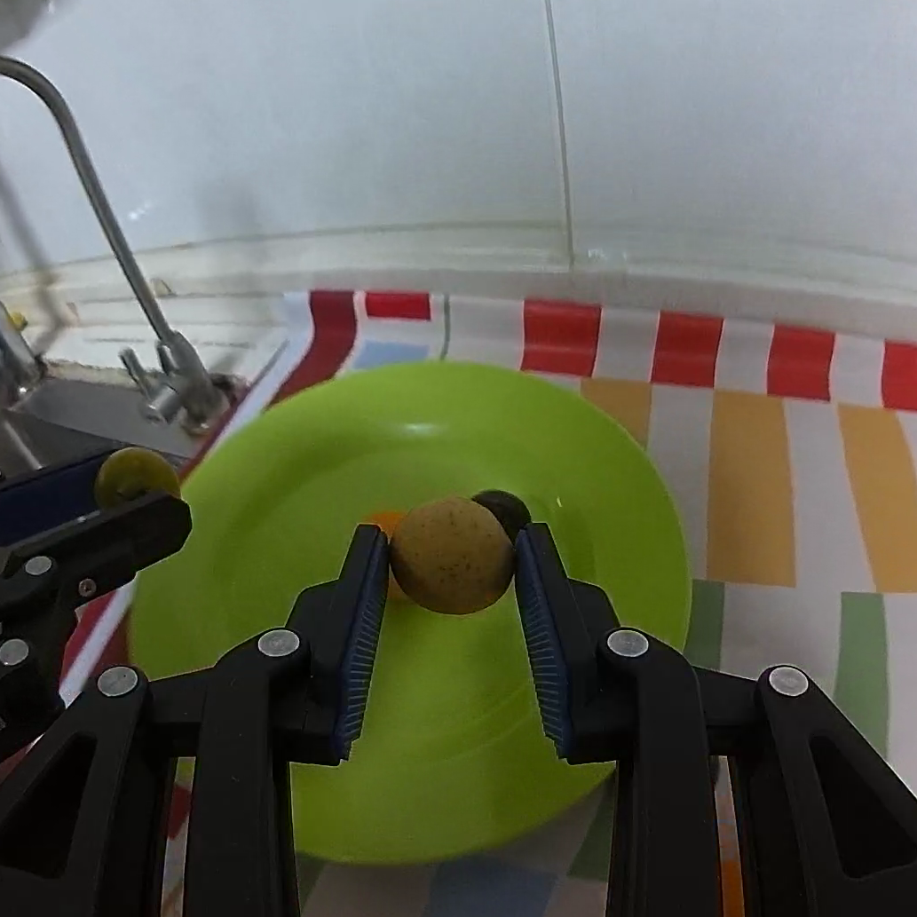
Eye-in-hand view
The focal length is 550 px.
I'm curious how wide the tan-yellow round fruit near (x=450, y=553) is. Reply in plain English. About 1.0 inches.
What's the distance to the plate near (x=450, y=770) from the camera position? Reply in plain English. Somewhere near 5.5 inches.
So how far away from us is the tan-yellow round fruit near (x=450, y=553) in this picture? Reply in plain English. 4.4 inches from the camera.
